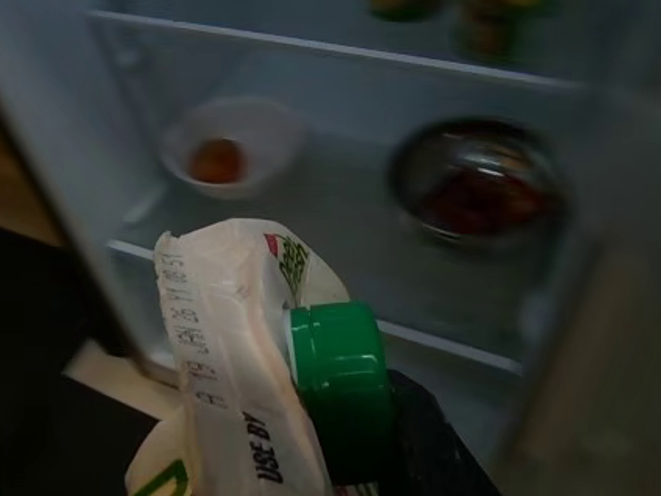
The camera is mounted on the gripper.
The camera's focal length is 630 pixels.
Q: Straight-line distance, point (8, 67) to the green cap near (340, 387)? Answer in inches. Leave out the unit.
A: 21.6
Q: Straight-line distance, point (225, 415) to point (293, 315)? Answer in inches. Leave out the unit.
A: 0.9
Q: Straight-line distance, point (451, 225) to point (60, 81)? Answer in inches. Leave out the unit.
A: 15.4
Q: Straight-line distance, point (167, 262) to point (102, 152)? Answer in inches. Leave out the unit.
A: 23.7
